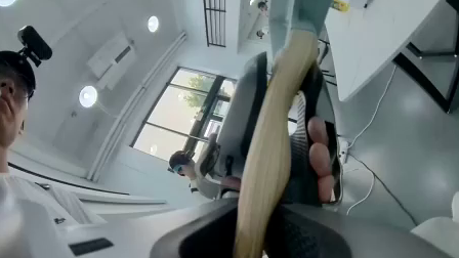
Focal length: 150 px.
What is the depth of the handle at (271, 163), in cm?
8.7
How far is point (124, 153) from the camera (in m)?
3.604
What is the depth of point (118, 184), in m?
3.164
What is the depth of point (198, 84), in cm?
547.2
